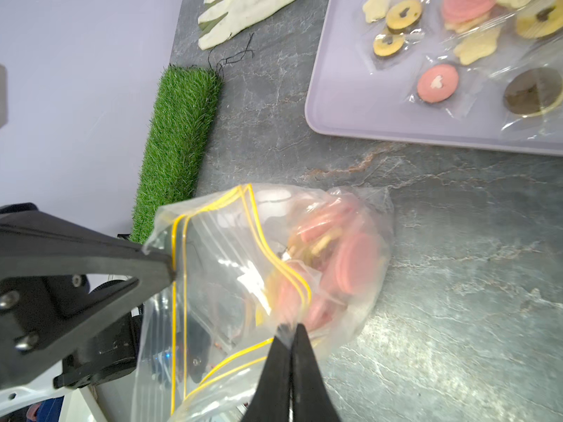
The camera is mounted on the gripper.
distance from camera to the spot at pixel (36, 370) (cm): 11.3
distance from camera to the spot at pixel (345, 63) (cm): 26.5
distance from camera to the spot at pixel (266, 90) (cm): 34.4
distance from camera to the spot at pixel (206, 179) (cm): 41.3
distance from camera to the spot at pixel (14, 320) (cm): 10.6
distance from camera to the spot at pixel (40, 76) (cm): 43.3
